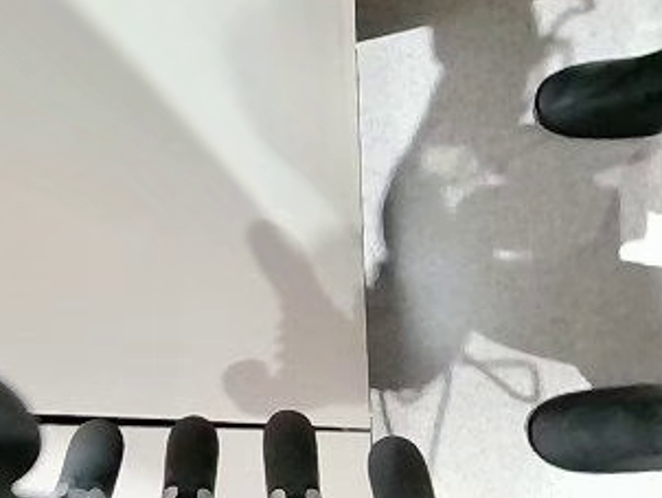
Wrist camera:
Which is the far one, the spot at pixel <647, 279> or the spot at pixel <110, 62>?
The spot at pixel <647, 279>.

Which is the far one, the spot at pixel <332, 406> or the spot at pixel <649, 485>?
The spot at pixel <649, 485>.

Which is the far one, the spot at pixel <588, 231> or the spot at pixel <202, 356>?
The spot at pixel <588, 231>.

